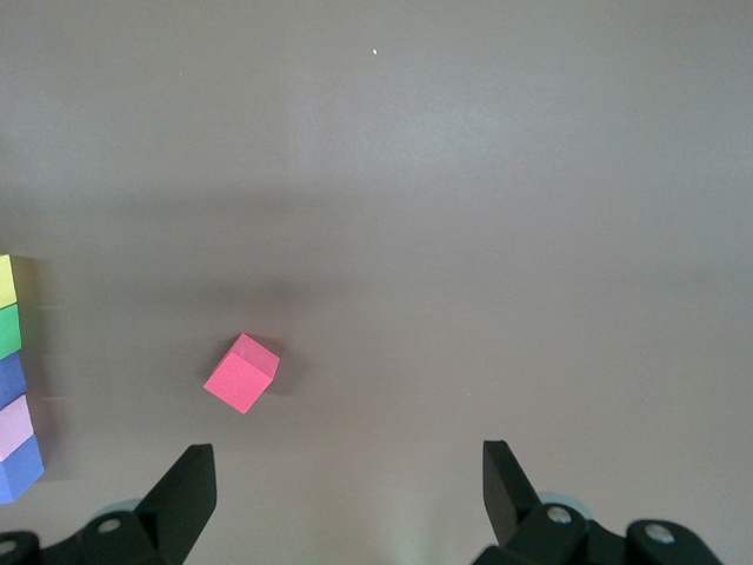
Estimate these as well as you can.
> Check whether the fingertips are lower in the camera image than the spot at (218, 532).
No.
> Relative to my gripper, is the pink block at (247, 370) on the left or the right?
Left.
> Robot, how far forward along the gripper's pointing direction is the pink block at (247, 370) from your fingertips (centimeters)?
37.0 centimeters.
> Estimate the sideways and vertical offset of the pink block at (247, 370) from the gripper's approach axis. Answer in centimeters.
14.2 centimeters left / 8.5 centimeters down.
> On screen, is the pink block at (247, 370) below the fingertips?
No.
